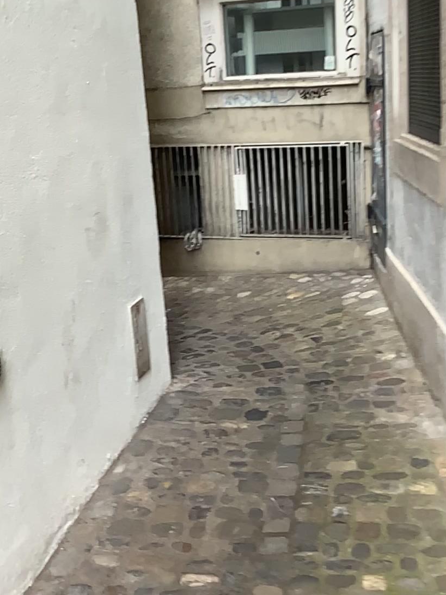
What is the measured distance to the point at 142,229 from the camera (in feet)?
11.5

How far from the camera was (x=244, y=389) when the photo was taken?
3715mm

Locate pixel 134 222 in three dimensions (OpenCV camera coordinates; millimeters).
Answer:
(-342, -294, 3385)

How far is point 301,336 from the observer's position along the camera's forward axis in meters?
4.31

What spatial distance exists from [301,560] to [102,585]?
0.57 metres

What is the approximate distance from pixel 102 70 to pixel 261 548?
5.59ft

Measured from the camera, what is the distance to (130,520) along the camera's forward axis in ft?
9.12

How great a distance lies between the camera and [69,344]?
279 cm

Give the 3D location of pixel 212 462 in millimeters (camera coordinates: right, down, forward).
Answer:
(-38, 588, 3103)

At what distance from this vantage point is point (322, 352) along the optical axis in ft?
13.3

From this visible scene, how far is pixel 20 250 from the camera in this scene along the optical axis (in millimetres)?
2468

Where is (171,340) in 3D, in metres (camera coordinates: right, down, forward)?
(-0.26, 0.22, 4.40)

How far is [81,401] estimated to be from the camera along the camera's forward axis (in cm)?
288

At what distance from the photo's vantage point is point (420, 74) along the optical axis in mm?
3746
